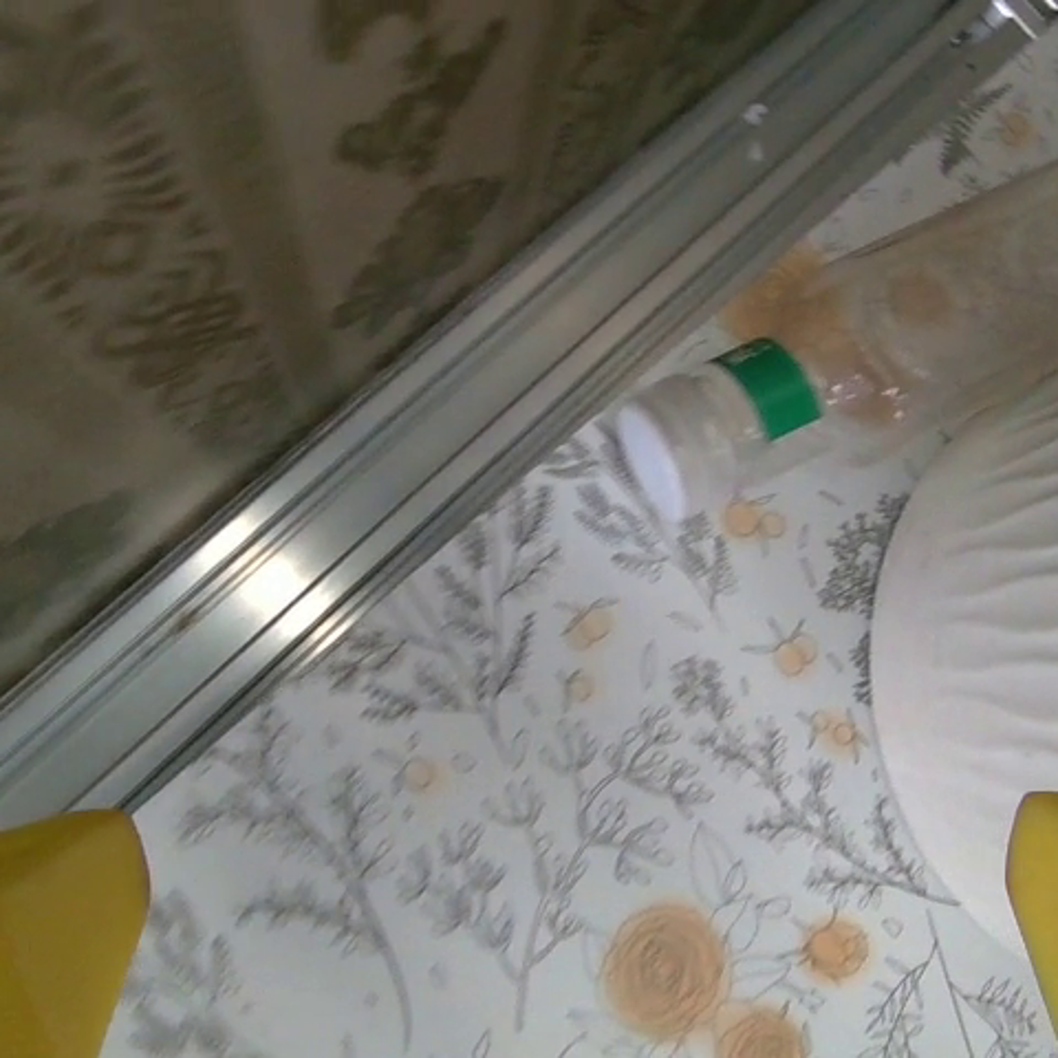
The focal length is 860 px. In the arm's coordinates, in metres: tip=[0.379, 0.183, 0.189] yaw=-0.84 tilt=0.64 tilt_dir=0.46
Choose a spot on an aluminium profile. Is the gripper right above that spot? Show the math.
Aluminium profile: at (415, 441)
Spot straight below the gripper: (456, 735)
Error right in the image ≈ -0.014 m
Error up in the image ≈ 0.094 m
Image right, in the arm's axes = (cos(yaw), sin(yaw)) = (cos(-0.84), sin(-0.84)) = (0.667, -0.745)
Image up, in the arm's axes = (-sin(yaw), cos(yaw)) = (0.745, 0.667)
Move = error right × image right + error up × image up = -0.014 × (0.667, -0.745) + 0.094 × (0.745, 0.667) = (0.061, 0.073) m
New position = tip + move = (0.379, 0.183) + (0.061, 0.073) = (0.440, 0.256) m
Length of the move = √(0.061² + 0.073²) = 0.095 m
Lined up (within 0.02 m)? 0.095 ≥ 0.02, so no
